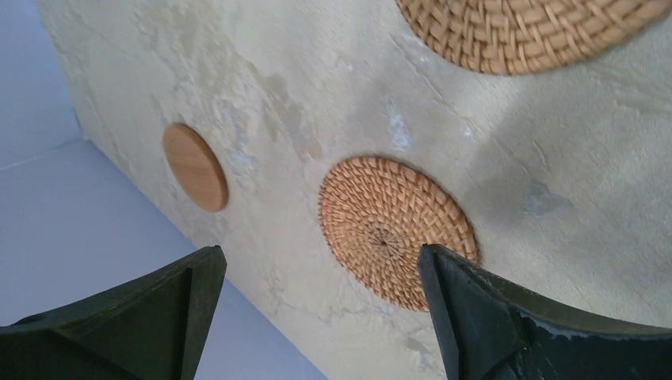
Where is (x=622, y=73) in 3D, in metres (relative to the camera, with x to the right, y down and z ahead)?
(0.088, -0.037, 0.105)

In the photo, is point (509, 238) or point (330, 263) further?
point (330, 263)

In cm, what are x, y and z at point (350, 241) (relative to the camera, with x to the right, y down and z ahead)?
(0.6, 3.2, 22.7)

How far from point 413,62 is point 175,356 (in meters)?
0.139

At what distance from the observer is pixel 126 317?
0.078 meters

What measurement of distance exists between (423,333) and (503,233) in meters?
0.110

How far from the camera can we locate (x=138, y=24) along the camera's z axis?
0.267 meters

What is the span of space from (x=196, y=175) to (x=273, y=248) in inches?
3.98

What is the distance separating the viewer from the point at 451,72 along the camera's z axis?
0.450 feet

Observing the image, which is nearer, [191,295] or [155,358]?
[155,358]

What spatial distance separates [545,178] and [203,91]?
23.2cm

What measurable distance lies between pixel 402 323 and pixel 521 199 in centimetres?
13.8

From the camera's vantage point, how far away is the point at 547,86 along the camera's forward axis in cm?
11.9

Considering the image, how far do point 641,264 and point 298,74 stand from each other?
0.580 ft

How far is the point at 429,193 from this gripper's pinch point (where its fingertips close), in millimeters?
61

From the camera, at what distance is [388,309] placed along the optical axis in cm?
24.6

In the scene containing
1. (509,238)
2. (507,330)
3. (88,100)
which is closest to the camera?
(507,330)

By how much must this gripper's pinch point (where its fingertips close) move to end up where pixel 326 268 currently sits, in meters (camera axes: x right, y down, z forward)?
(-0.004, 0.035, 0.124)

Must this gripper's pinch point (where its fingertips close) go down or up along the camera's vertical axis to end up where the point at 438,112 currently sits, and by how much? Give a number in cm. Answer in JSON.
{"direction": "up", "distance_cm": 6.1}

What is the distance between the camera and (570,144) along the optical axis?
0.405ft

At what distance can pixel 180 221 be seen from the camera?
433 mm

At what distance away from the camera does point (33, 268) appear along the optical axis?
416mm

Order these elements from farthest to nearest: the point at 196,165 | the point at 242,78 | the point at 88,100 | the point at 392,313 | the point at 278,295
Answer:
the point at 88,100 → the point at 278,295 → the point at 196,165 → the point at 392,313 → the point at 242,78

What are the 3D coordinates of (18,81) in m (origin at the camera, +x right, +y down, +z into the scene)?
(-0.428, -0.149, 0.448)

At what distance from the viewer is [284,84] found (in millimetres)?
199

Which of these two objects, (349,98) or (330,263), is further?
(330,263)

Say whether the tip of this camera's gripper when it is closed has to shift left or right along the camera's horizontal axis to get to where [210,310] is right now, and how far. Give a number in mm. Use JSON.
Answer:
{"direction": "left", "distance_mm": 42}
